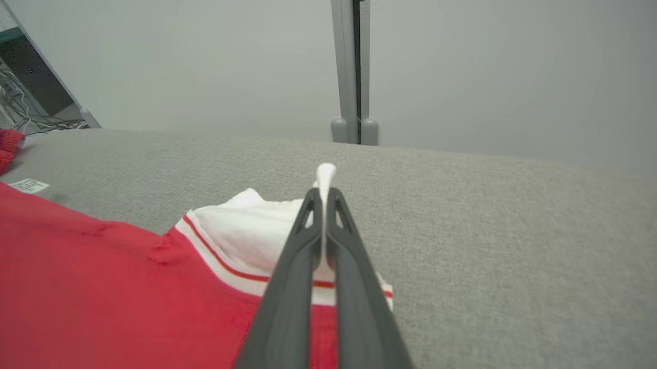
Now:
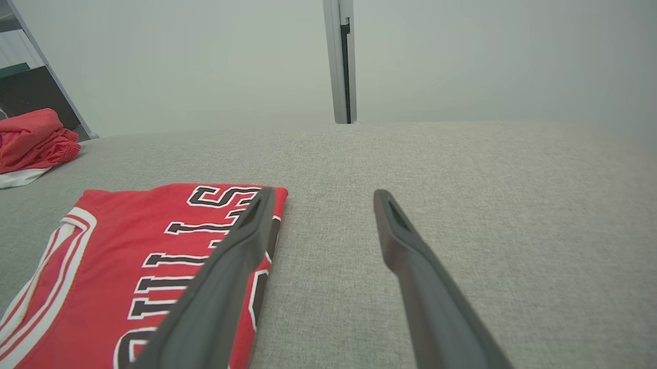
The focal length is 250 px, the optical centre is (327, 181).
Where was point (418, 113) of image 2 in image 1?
[447, 114]
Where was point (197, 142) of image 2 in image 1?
[127, 164]
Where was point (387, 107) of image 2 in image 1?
[406, 103]
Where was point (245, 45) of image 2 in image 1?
[224, 12]
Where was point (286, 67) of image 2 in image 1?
[276, 43]
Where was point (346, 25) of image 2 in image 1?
out of view
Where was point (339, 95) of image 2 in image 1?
[345, 84]
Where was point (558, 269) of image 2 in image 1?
out of view
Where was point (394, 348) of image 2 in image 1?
out of view
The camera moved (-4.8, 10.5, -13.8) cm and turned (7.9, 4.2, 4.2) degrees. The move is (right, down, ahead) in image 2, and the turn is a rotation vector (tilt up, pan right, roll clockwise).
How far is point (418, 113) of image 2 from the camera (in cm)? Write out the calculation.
In image 1: (447, 114)
Lens distortion: small
Corrected for the turn = (447, 114) rotated by (-7.9, -4.2, -4.2) degrees = (419, 144)
Shift in y = 144 - 113 = 31 px
Pixels from centre = 144 - 181 = -37 px
Depth = (focal length · move down - pixels from centre · move ahead) / shift = (250 · 10.5 - (-37) · (-13.8)) / 31 = (2625 - 510.6) / 31 = 2114.4 / 31 = 68.2 cm
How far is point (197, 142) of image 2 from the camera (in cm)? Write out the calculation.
In image 1: (127, 164)
Lens distortion: small
Corrected for the turn = (127, 164) rotated by (-7.9, -4.2, -4.2) degrees = (95, 215)
Shift in x = 95 - 197 = -102 px
Pixels from centre = 95 - 327 = -232 px
Depth = (focal length · move right - pixels from centre · move ahead) / shift = (250 · (-4.8) - (-232) · (-13.8)) / (-102) = (-1200 - 3201.6) / (-102) = -4401.6 / (-102) = 43.2 cm
